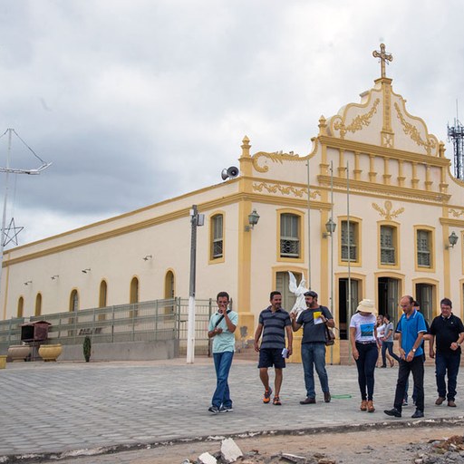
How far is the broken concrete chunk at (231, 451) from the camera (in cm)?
697.3
